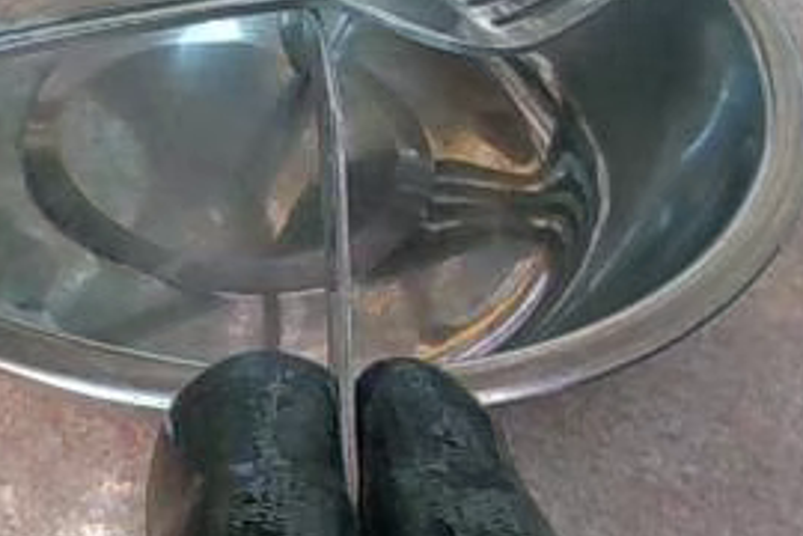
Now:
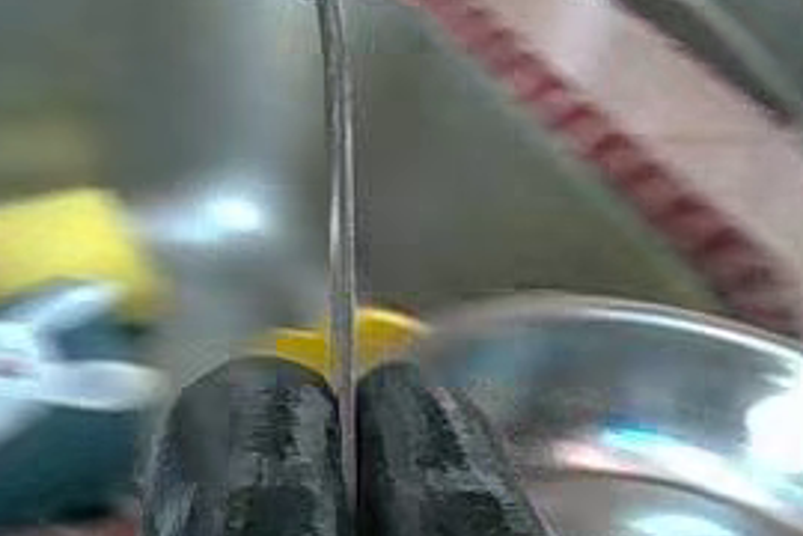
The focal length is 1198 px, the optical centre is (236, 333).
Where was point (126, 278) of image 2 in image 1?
out of view
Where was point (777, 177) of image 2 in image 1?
out of view
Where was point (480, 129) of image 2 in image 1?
out of view
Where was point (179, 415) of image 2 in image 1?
on the gripper
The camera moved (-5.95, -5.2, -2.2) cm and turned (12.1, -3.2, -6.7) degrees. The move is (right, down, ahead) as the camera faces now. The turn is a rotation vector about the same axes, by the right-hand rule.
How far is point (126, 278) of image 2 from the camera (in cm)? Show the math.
In image 1: out of view, so can't triangulate
Depth ≈ 50.7 cm
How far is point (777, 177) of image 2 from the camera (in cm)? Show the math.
In image 1: out of view, so can't triangulate
Depth ≈ 38.1 cm
